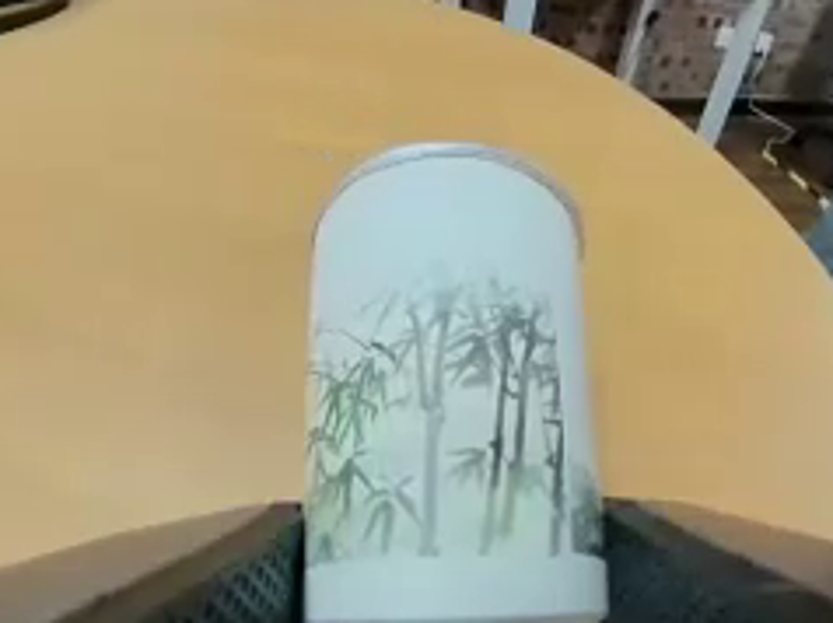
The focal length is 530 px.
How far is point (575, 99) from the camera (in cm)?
32.2
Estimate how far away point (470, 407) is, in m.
0.08
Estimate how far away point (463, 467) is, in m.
0.08
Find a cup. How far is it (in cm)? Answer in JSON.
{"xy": [446, 397], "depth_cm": 8.0}
